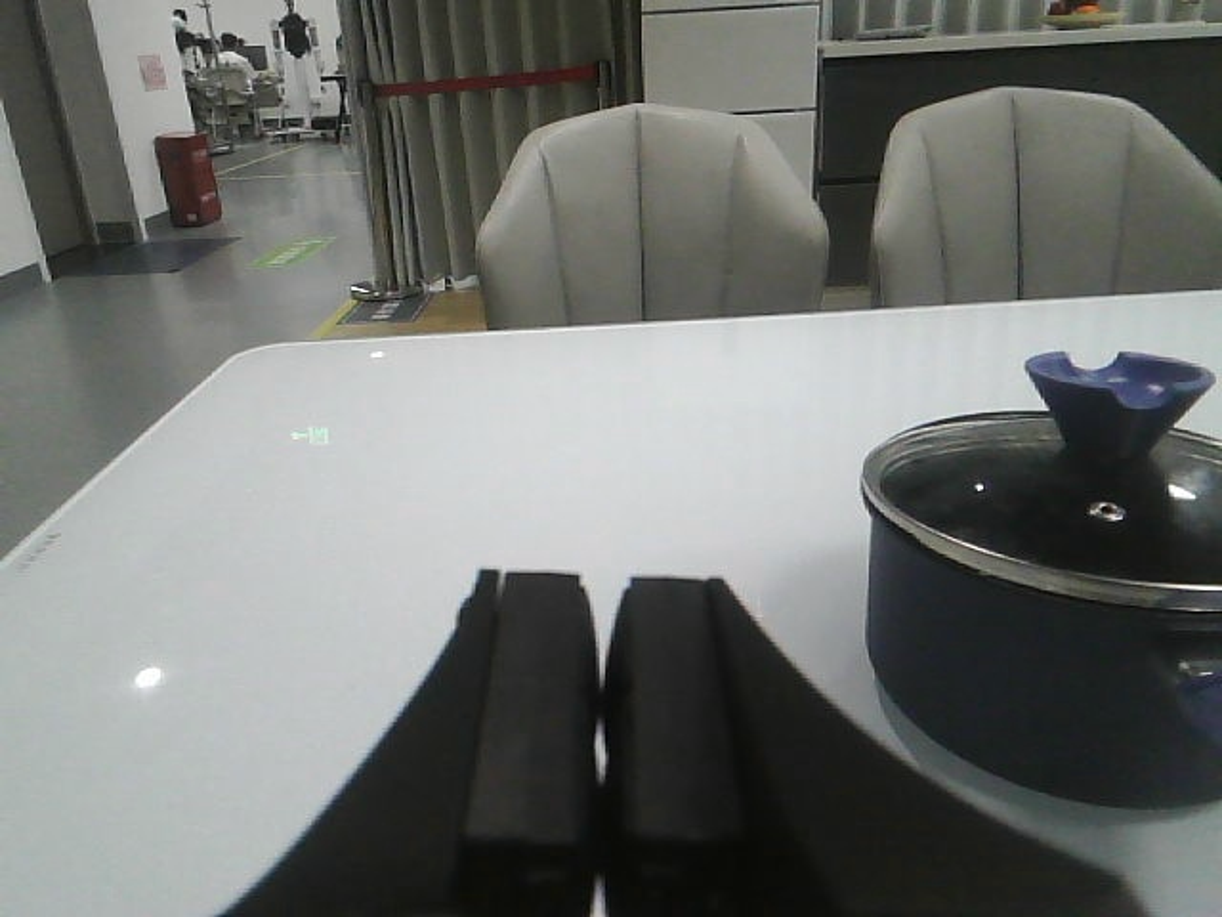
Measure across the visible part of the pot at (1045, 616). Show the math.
Physical size ≈ 15.5 cm
Edges: (1042, 356), (1042, 789)
Size in the image = 789 − 356 = 433 px
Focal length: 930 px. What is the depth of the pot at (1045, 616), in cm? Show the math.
Depth = focal length × physical size / size in the image = 930 × 15.5 / 433 = 33.3 cm
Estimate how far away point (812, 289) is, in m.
1.253
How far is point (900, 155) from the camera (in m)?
1.273
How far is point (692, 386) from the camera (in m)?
0.742
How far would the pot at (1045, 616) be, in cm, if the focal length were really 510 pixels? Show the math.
Depth = focal length × physical size / size in the image = 510 × 15.5 / 433 = 18.3 cm
